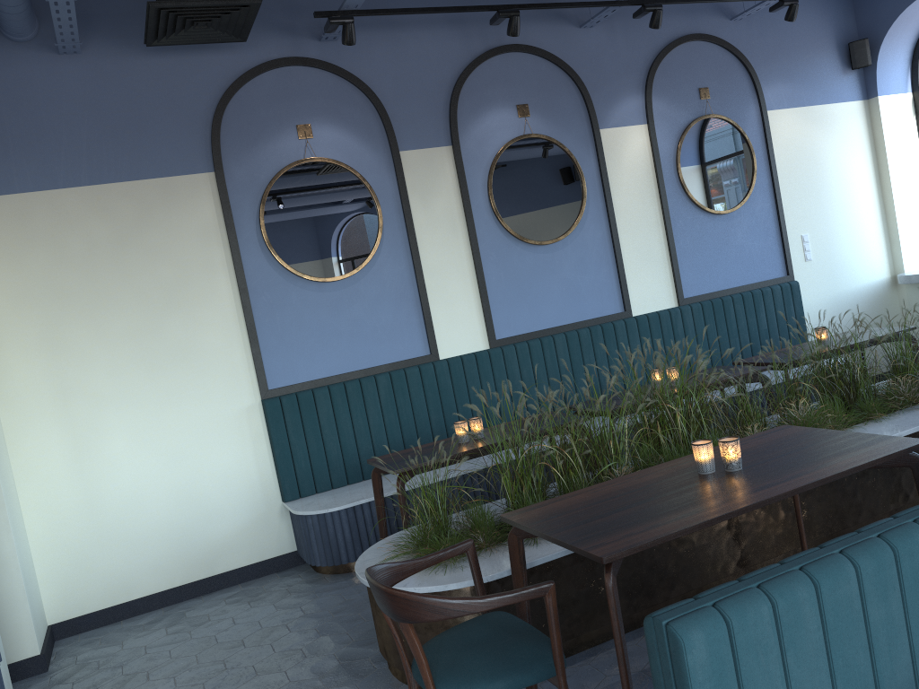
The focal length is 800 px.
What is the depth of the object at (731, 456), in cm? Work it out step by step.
Opposite edges: (728, 437), (732, 472)
Physical size ~ 13.3 cm
Apparent size = sqrt((732 - 728)**2 + (472 - 437)**2) = 35 px
Depth = focal length * physical size / apparent size = 800 * 13.3 / 35 = 304.0 cm
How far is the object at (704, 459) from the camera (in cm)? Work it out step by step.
Opposite edges: (701, 440), (705, 474)
Physical size ~ 13.3 cm
Apparent size = sqrt((705 - 701)**2 + (474 - 440)**2) = 34 px
Depth = focal length * physical size / apparent size = 800 * 13.3 / 34 = 312.9 cm
